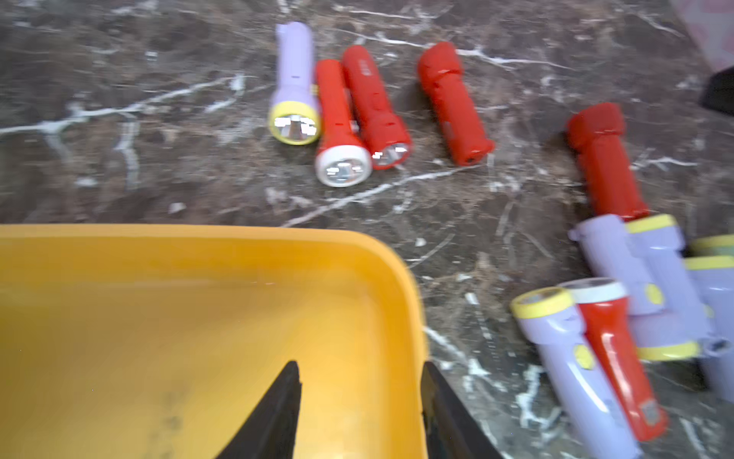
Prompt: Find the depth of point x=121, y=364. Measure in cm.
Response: The camera is 19.0 cm from point x=121, y=364.

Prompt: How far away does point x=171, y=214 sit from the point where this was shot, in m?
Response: 0.230 m.

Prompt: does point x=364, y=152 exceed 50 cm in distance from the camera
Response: No.

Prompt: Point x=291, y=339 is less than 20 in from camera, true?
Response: Yes.

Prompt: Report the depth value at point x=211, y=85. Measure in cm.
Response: About 27.4 cm from the camera.

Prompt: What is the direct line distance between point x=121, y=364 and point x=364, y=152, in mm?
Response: 242 mm or so.

